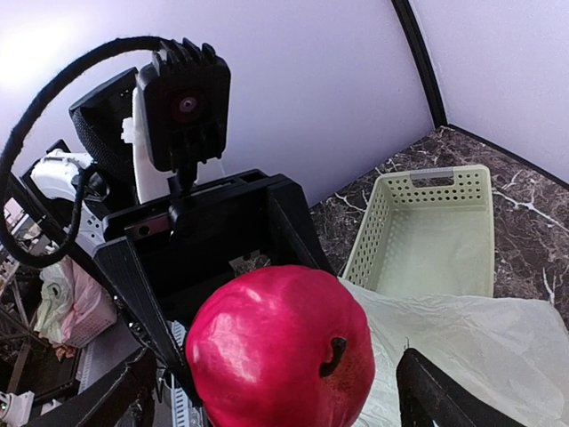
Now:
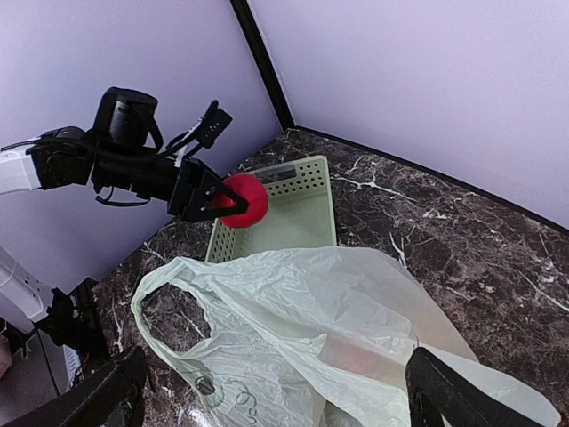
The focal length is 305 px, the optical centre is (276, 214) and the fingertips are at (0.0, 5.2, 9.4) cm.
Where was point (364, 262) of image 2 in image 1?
[537, 321]
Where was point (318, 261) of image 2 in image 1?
[496, 315]
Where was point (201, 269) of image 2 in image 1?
[365, 301]
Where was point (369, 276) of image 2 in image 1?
[540, 338]
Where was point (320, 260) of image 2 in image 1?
[498, 314]
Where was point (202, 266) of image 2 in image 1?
[365, 296]
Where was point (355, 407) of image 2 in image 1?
out of view
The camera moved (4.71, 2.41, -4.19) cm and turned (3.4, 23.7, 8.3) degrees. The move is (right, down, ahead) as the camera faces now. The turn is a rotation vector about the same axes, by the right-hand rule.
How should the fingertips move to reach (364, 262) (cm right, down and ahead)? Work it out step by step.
Same point in image 1: (537, 321)
Lens distortion: too large to triangulate
Estimated depth ≈ 26.4 cm
Right of the camera ≈ 8.0 cm
Down from the camera ≈ 4.4 cm
Offset = (right, down, depth) - fingertips = (8.0, 4.4, 26.4) - (0.0, 5.2, 9.4) = (8.0, -0.8, 17.0) cm
Between the fingers? no
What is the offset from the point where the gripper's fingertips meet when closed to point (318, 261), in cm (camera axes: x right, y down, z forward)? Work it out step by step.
Same point in image 1: (496, 315)
Lens distortion: too large to triangulate
Estimated depth ≈ 24.6 cm
Right of the camera = (x - centre x) · depth / focal length = (318 - 276) · 24.6 / 305 = 3.4 cm
Down from the camera = (y - centre y) · depth / focal length = (261 - 214) · 24.6 / 305 = 3.8 cm
Offset = (right, down, depth) - fingertips = (3.4, 3.8, 24.6) - (0.0, 5.2, 9.4) = (3.4, -1.4, 15.2) cm
Between the fingers? no
